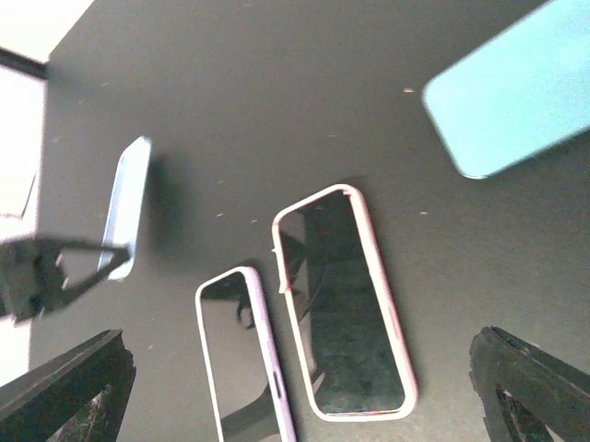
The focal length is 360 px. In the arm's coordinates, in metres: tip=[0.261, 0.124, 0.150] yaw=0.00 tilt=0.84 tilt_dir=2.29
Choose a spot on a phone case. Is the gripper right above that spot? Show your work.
Phone case: pixel (357, 202)
Spot straight below the gripper: (449, 306)
Offset right in the image ~ -0.052 m
Offset up in the image ~ 0.067 m
Image right, in the arm's axes = (cos(yaw), sin(yaw)) = (cos(0.00), sin(0.00)) = (1.000, 0.000)
Image up, in the arm's axes = (-sin(yaw), cos(yaw)) = (0.000, 1.000)
Move = offset right * image right + offset up * image up = -0.052 * (1.000, 0.000) + 0.067 * (0.000, 1.000) = (-0.052, 0.067) m
New position = tip + move = (0.261, 0.124) + (-0.052, 0.067) = (0.209, 0.191) m
Distance to move = sqrt((-0.052)**2 + 0.067**2) = 0.085 m
Lined up (within 0.02 m)? 0.085 >= 0.02, so no
